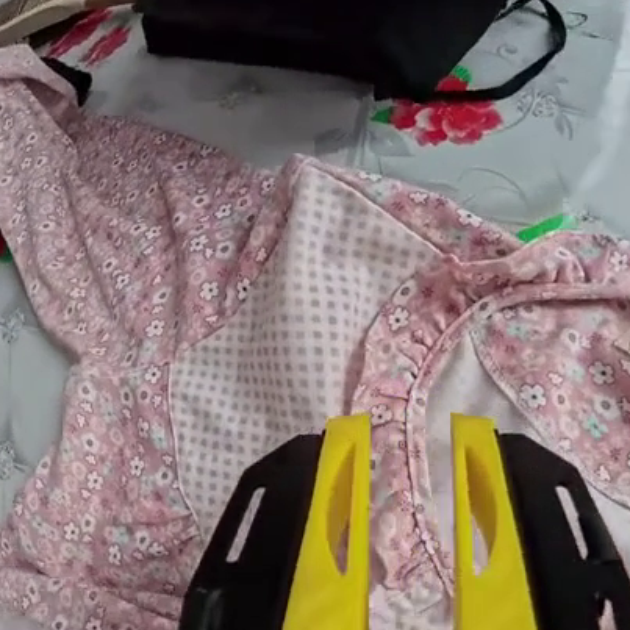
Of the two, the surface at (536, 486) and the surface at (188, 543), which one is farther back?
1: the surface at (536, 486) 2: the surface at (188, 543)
2
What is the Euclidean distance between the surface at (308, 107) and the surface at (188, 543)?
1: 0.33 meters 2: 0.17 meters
1
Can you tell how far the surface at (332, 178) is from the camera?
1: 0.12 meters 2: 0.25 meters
2
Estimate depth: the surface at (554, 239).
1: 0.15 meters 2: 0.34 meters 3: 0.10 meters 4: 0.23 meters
4
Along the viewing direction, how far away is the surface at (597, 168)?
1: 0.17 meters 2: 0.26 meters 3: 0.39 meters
2
